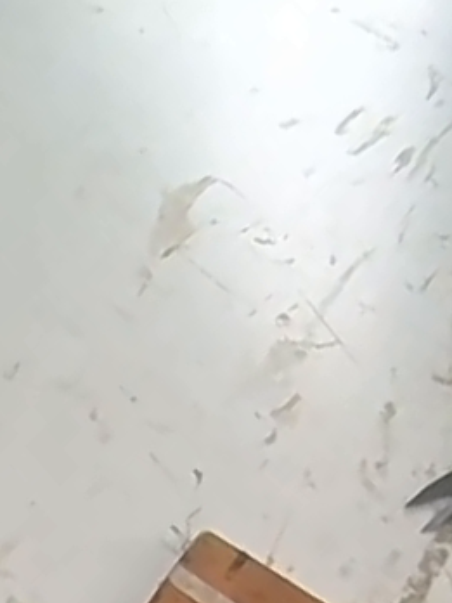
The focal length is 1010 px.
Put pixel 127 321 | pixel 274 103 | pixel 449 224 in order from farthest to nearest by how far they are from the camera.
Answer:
pixel 274 103 → pixel 449 224 → pixel 127 321

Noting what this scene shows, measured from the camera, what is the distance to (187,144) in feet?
2.161

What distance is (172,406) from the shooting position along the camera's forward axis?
51.6 centimetres

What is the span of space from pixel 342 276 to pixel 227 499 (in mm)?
162

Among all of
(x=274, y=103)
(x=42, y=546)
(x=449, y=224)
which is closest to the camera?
(x=42, y=546)

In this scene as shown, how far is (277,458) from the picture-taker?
1.651ft

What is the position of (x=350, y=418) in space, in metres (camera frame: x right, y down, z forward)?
(0.062, 0.058, 0.521)

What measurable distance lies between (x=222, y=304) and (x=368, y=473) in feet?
0.409

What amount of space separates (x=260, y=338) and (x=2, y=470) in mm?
154

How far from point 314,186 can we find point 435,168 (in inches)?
3.07

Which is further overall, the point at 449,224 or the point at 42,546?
the point at 449,224

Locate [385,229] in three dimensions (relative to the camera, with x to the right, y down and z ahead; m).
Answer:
(0.094, -0.043, 0.611)

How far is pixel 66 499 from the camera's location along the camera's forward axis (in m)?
0.477

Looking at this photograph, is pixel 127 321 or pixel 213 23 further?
pixel 213 23

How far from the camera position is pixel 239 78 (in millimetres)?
706

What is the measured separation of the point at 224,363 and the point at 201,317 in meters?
0.033

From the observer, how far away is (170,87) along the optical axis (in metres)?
0.702

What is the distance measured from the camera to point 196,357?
0.537 metres

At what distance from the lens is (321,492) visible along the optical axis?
49.4 cm

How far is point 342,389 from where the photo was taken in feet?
1.742

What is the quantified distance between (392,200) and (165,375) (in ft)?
0.641

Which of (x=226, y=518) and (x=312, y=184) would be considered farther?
(x=312, y=184)

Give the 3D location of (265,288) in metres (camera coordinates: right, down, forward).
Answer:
(0.022, -0.008, 0.574)
